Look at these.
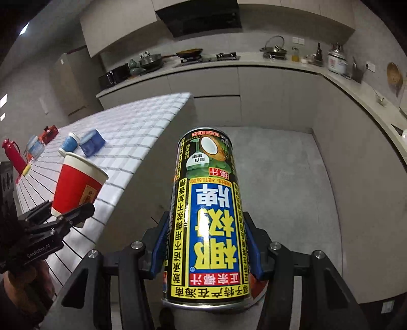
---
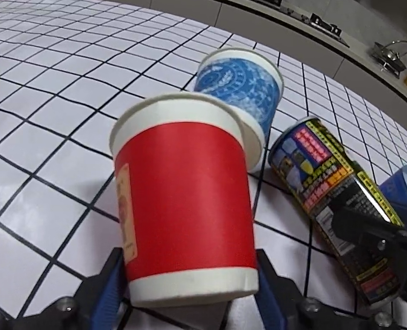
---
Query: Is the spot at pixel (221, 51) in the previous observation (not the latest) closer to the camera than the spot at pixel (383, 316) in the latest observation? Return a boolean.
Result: false
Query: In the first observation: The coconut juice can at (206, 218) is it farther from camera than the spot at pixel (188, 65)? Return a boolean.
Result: false
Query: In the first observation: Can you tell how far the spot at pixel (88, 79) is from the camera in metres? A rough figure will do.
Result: 1.6 meters
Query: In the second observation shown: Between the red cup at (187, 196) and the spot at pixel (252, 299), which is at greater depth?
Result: the spot at pixel (252, 299)
